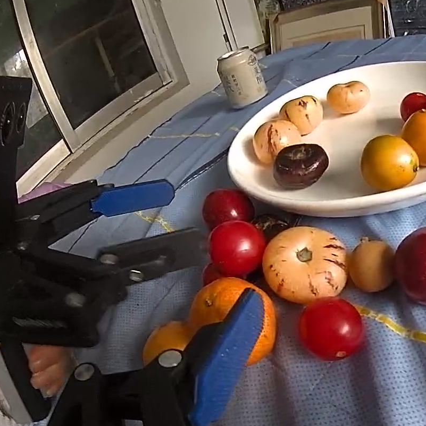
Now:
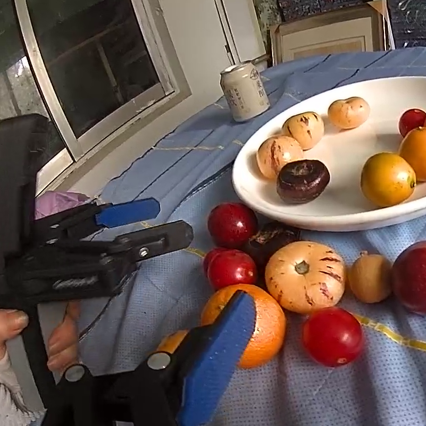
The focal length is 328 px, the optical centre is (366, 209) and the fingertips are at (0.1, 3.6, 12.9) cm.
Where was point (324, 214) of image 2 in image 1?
[323, 198]
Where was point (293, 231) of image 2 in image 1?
[289, 217]
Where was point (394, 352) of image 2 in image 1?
[397, 345]
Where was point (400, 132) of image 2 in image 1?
[402, 116]
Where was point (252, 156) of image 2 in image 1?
[248, 141]
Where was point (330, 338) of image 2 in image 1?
[329, 330]
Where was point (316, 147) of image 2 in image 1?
[315, 132]
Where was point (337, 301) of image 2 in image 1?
[340, 291]
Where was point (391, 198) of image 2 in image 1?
[392, 182]
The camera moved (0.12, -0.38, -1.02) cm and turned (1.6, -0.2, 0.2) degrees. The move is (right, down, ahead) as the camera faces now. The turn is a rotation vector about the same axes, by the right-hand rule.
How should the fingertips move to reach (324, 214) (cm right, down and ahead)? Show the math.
Match in image 1: (323, 198)
Lens distortion: small
Without the rotation = (323, 198) rotated by (-1.6, 0.2, -0.2) degrees = (324, 207)
Shift in y = 207 - 214 = -7 px, too small to triangulate
Depth: about 24.4 cm
Right of the camera = (x - centre x) * depth / focal length = (324 - 366) * 24.4 / 328 = -3.1 cm
Down from the camera = (y - centre y) * depth / focal length = (214 - 209) * 24.4 / 328 = 0.4 cm
Offset = (right, down, depth) - fingertips = (-3.1, 0.4, 24.4) - (0.1, 3.6, 12.9) = (-3.2, -3.2, 11.5) cm
Between the fingers? no
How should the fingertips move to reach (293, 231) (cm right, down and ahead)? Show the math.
Match in image 1: (289, 217)
Lens distortion: small
Without the rotation = (289, 217) rotated by (-1.6, 0.2, -0.2) degrees = (290, 226)
Shift in y = 226 - 231 = -5 px, too small to triangulate
Depth: about 22.2 cm
Right of the camera: about -5.1 cm
Down from the camera: about 1.5 cm
Offset = (right, down, depth) - fingertips = (-5.1, 1.5, 22.2) - (0.1, 3.6, 12.9) = (-5.2, -2.1, 9.3) cm
Between the fingers? no
